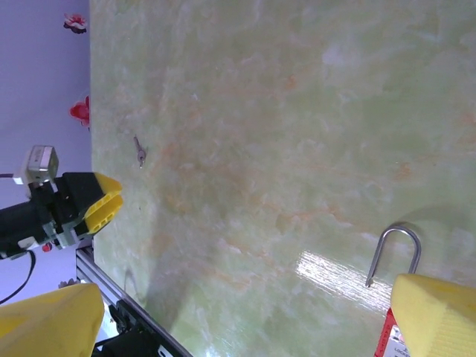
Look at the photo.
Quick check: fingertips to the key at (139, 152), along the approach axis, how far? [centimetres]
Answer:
about 35.6 centimetres
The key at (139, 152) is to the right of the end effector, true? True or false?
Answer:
false
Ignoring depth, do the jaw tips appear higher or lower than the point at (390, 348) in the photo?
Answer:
higher
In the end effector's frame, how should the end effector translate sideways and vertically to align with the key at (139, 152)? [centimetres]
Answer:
15.8 centimetres to the left / 7.9 centimetres down
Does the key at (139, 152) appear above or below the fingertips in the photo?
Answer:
above
